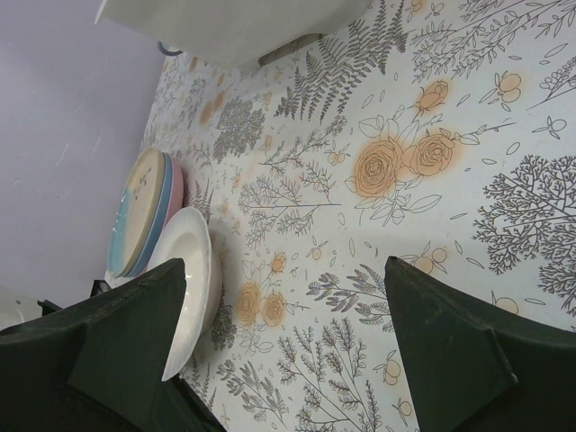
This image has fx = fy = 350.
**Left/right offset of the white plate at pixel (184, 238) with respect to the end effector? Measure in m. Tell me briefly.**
Approximately 0.119 m to the left.

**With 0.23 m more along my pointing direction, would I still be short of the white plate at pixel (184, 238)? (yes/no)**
No

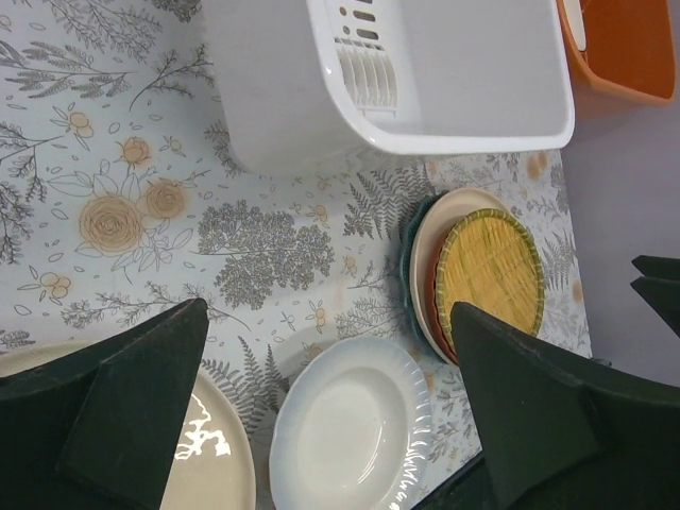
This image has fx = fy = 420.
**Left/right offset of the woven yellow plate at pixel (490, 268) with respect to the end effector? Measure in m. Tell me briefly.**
Approximately 0.178 m to the right.

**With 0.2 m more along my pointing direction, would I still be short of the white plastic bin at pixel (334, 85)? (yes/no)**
No

